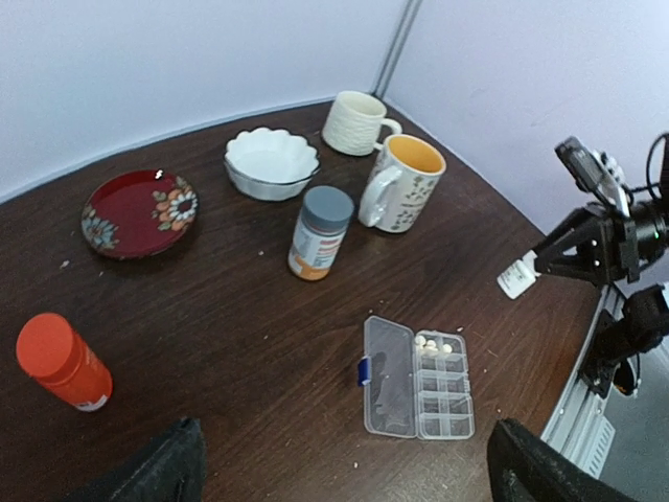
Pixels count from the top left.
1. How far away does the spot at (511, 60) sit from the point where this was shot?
About 0.598 m
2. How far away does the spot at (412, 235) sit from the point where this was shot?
About 0.524 m
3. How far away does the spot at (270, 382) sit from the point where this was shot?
About 0.334 m
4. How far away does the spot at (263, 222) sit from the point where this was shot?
About 0.460 m
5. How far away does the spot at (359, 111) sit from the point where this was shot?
About 0.606 m
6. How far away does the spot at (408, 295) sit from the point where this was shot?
About 0.452 m
